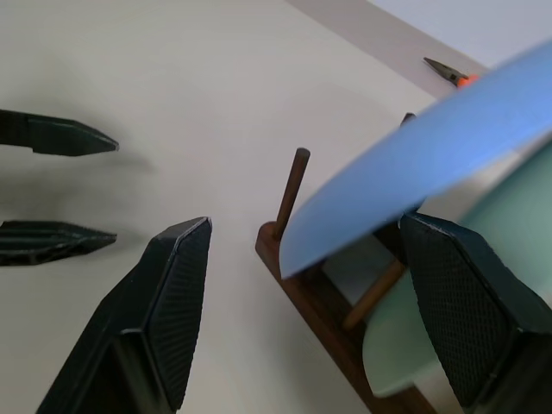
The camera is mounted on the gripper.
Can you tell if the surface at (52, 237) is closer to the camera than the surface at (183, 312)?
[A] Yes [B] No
B
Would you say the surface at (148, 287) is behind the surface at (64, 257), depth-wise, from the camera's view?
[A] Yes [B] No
B
